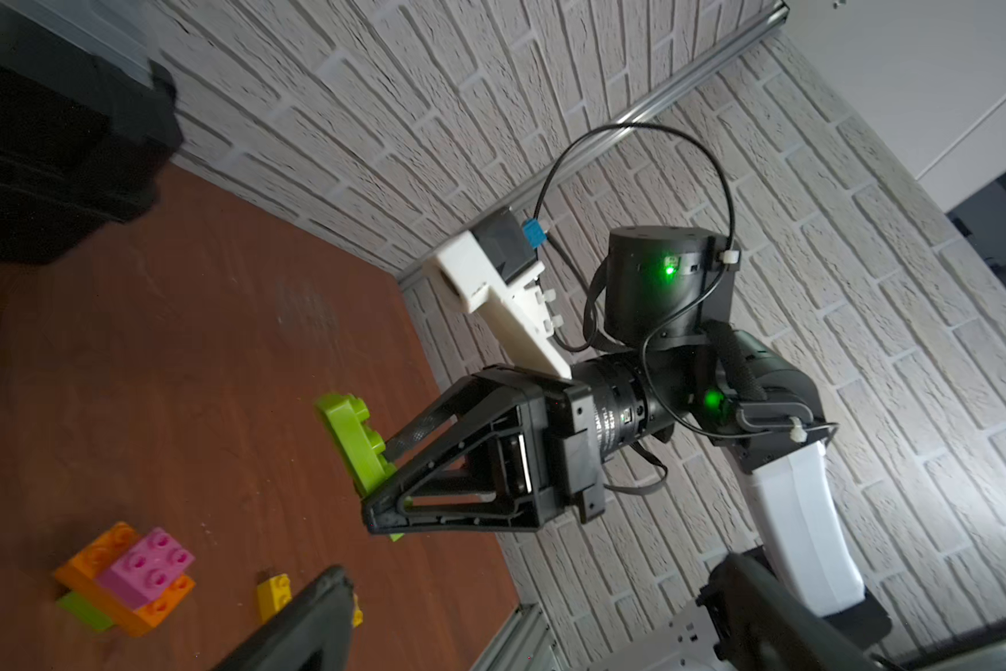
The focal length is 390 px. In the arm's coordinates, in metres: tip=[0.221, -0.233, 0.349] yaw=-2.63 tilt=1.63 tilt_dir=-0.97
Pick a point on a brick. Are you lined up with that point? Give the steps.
Brick: at (352, 441)
Where the gripper would land if lowered straight down: below the image
Gap right in the image ≈ -0.036 m
Gap up in the image ≈ 0.073 m
Image right, in the arm's axes = (cos(yaw), sin(yaw)) = (cos(-2.63), sin(-2.63)) = (-0.872, -0.490)
Image up, in the arm's axes = (-sin(yaw), cos(yaw)) = (0.490, -0.872)
Move = gap right × image right + gap up × image up = -0.036 × (-0.872, -0.490) + 0.073 × (0.490, -0.872) = (0.067, -0.046) m
Goal = tip + move = (0.221, -0.233) + (0.067, -0.046) = (0.288, -0.279) m
Distance to move = √(0.067² + (-0.046)²) = 0.081 m
Lined up (within 0.02 m)? 0.081 ≥ 0.02, so no
